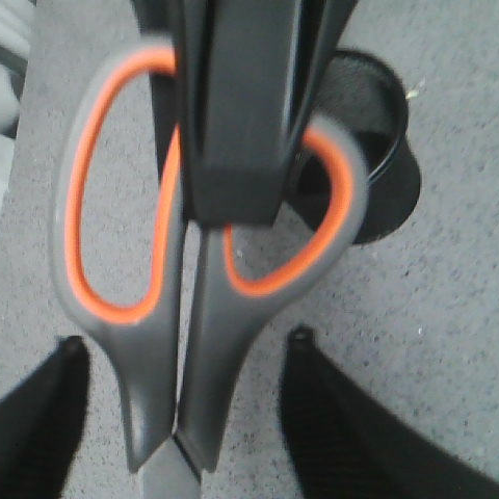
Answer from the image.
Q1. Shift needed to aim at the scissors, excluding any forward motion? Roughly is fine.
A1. 0.00 metres to the left and 0.01 metres down.

